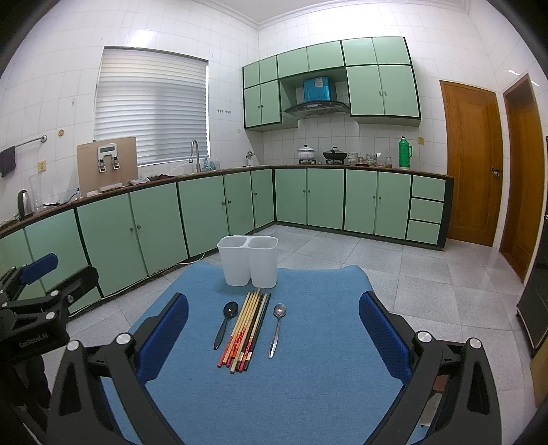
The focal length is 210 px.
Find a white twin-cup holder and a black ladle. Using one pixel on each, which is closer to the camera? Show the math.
White twin-cup holder: at (246, 257), depth: about 51.6 cm
Black ladle: at (231, 308), depth: about 43.5 cm
Comparison: 43.5 < 51.6
Answer: black ladle
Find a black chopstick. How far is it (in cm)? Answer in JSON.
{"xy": [259, 325], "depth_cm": 39.3}
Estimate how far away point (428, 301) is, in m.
1.053
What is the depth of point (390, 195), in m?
1.872
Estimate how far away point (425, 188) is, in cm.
162.1
